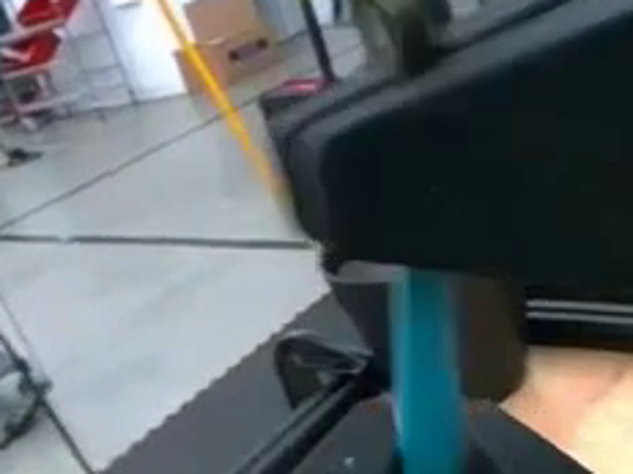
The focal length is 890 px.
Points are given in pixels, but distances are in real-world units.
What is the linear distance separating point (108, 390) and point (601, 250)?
282.3cm

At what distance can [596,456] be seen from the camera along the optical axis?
425 mm

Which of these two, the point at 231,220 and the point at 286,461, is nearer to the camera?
the point at 286,461

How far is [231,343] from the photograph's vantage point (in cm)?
279.1

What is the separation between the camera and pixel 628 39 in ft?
0.219

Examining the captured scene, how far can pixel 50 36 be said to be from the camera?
5.955 metres

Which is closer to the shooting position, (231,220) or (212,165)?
(231,220)

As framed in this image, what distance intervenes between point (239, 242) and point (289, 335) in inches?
123.08

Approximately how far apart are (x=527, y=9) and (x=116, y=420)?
8.542 feet

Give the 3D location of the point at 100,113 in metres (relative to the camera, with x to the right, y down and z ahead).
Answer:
(-1.550, -0.875, 6.511)

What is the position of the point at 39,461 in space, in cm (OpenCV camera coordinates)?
(-77.7, 63.4, 247.6)

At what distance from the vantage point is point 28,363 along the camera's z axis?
9.774 feet

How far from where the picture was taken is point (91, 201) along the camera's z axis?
5.187 meters

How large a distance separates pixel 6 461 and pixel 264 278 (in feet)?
3.638

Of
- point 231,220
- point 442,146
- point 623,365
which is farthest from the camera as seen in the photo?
point 231,220

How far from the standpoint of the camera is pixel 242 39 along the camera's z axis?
6.054 meters

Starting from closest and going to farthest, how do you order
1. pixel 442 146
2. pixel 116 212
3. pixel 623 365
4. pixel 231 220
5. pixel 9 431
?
pixel 442 146 < pixel 623 365 < pixel 9 431 < pixel 231 220 < pixel 116 212

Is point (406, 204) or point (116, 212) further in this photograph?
point (116, 212)

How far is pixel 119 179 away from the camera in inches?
211.72

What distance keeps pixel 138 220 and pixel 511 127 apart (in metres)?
4.560

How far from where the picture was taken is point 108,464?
231.1cm

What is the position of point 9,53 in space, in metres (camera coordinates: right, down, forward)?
(-1.959, -1.165, 5.829)

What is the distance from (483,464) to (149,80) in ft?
21.023
